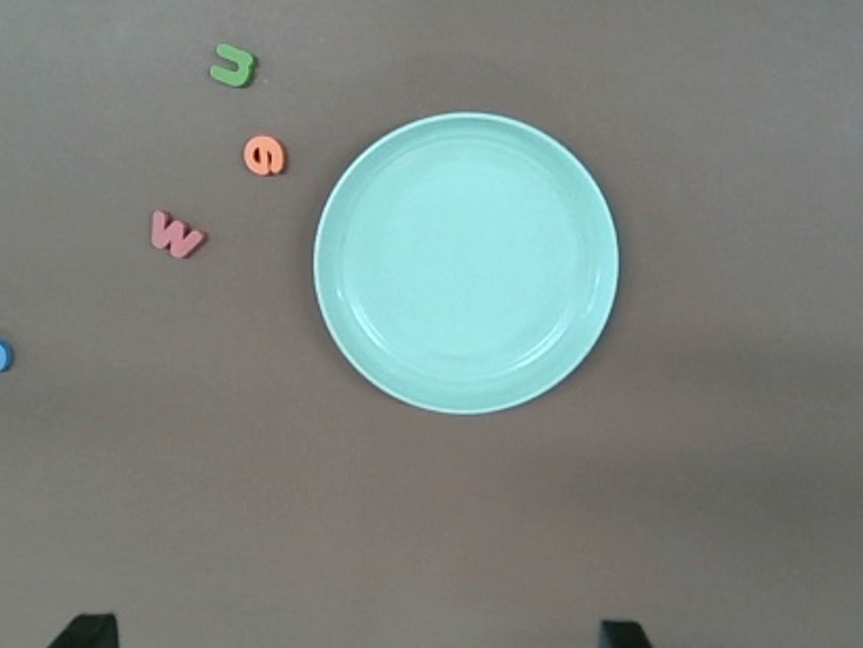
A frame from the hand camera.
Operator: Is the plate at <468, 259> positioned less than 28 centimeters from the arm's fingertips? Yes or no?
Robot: No
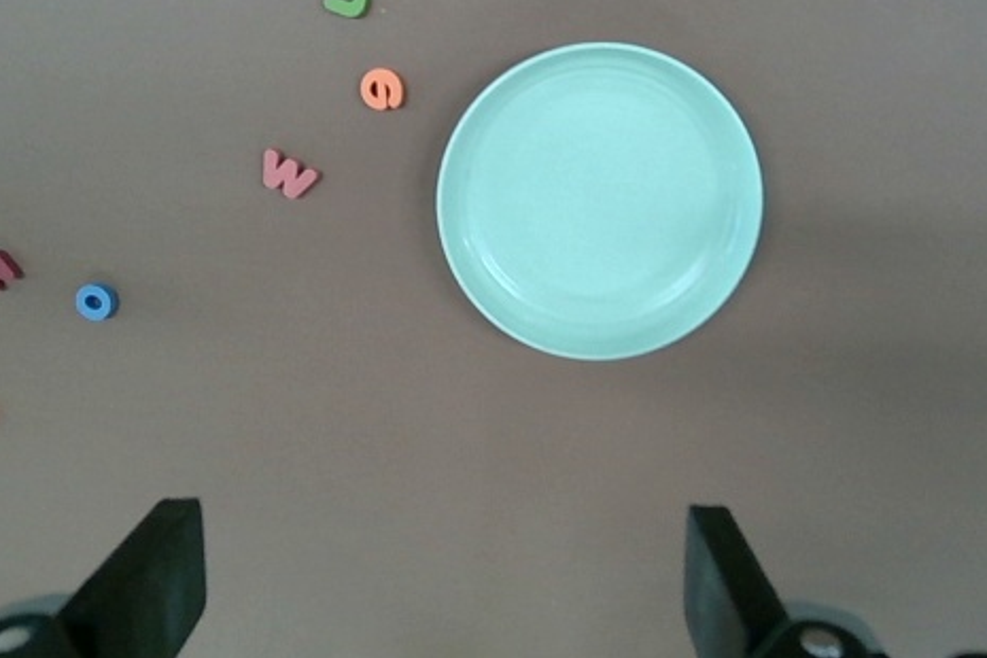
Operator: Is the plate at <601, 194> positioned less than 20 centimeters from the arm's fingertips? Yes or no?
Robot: No
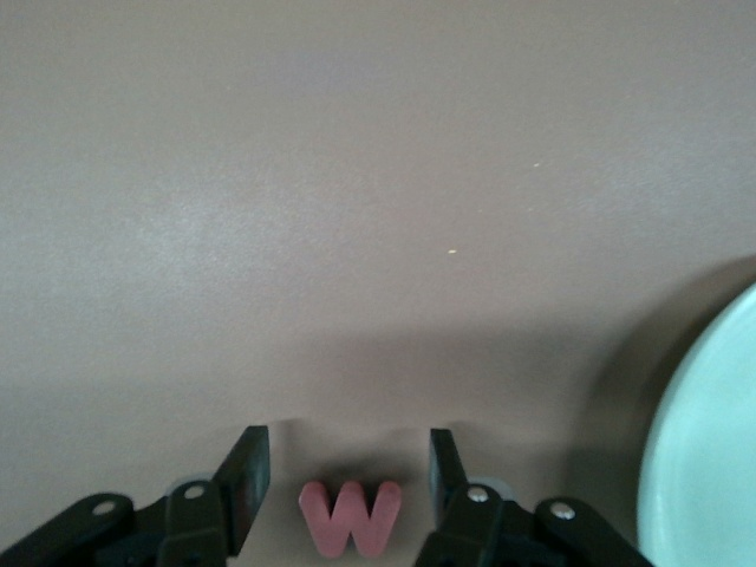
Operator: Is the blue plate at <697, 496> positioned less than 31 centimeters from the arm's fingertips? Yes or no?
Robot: Yes
